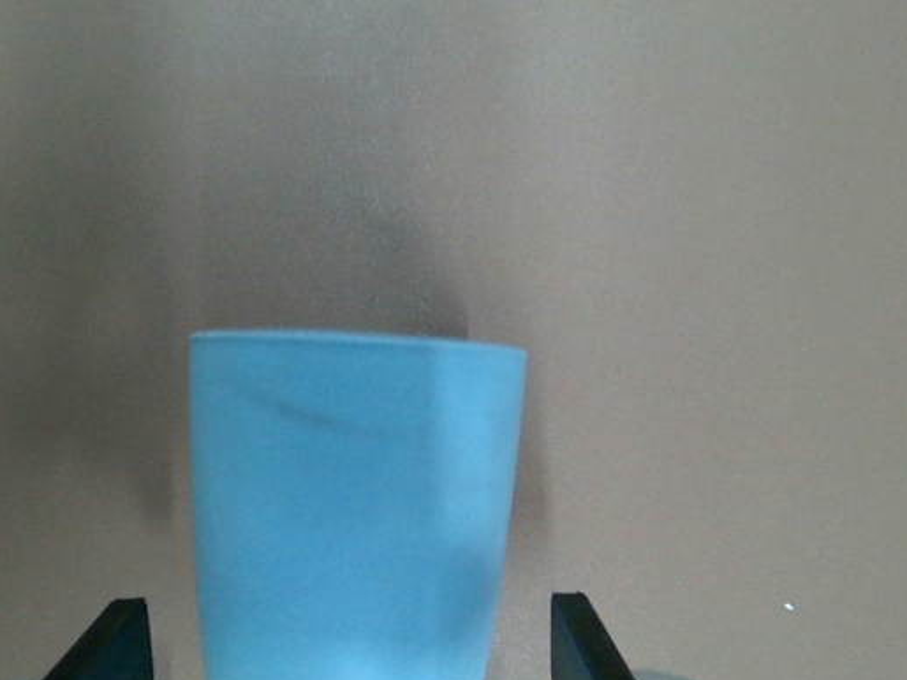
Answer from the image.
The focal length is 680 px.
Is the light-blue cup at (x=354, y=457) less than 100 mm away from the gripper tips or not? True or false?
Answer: true
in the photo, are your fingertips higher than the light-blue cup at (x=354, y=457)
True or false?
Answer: false
